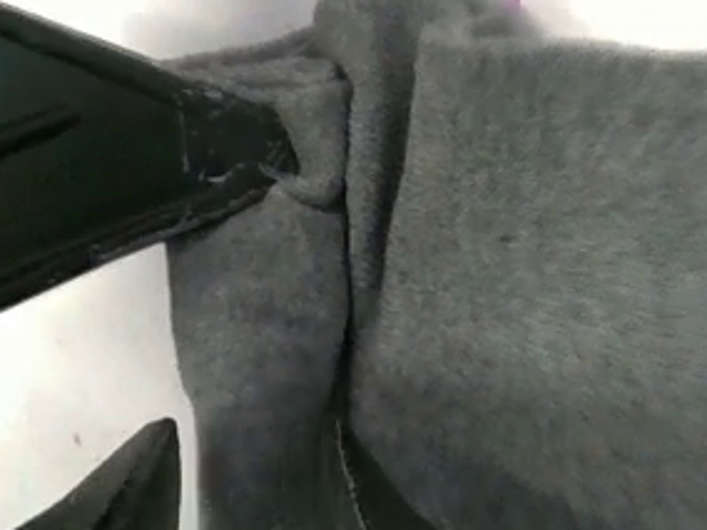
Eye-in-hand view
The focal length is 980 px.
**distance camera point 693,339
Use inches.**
~4.9 in.

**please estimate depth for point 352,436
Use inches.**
~5.3 in.

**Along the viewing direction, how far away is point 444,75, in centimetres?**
~14.7 cm.

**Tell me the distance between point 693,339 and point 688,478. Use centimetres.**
~1.8 cm.

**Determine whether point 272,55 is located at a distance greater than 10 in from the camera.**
No.

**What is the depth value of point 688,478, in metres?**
~0.126 m.

